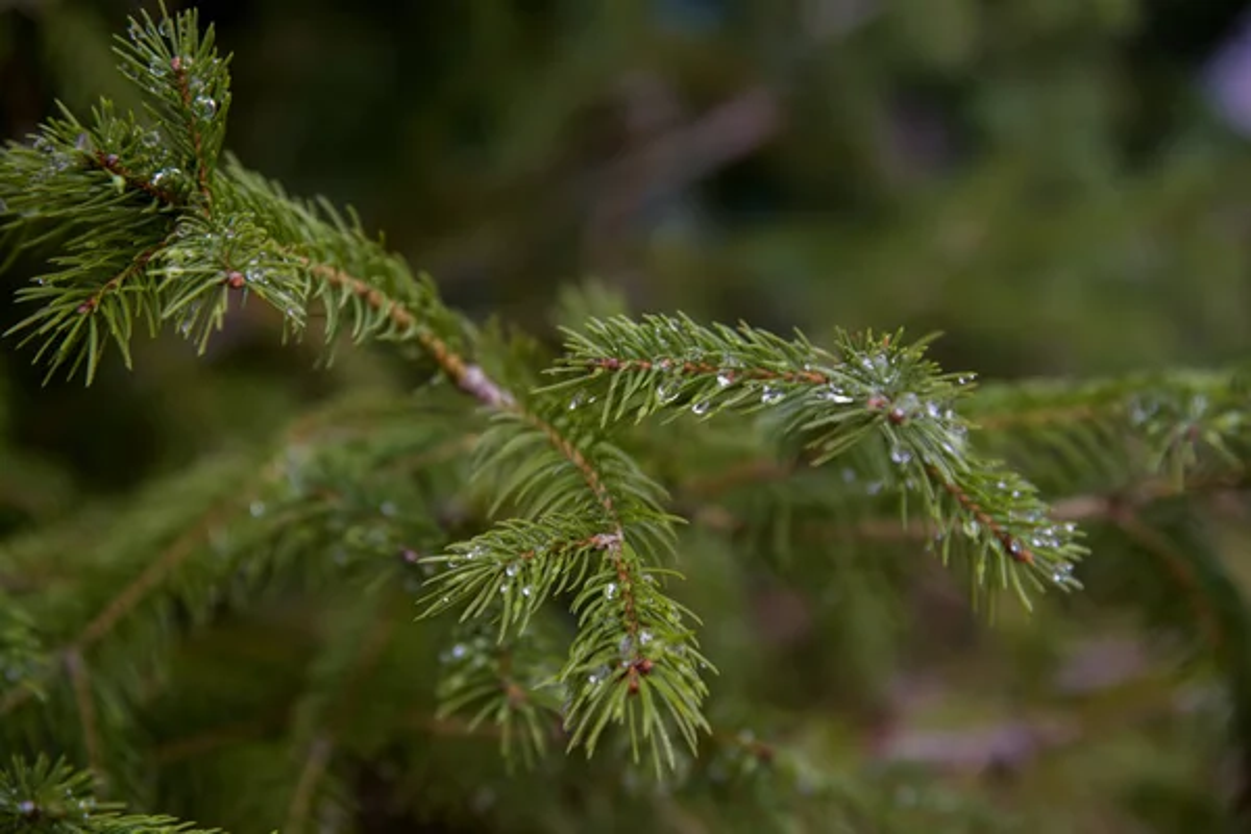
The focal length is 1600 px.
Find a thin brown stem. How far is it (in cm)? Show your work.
Position in the image: (705, 370)
Edge pixels: (586, 363), (828, 378)
Size in the image = √((828 - 586)² + (378 - 363)²) = 242 px
Real size ≈ 5.2 cm
Distance = focal length · real size / size in the image = 1600 · 5.2 / 242 = 34.4 cm
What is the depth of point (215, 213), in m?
0.341
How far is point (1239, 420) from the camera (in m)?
0.406
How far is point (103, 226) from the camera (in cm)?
34.4
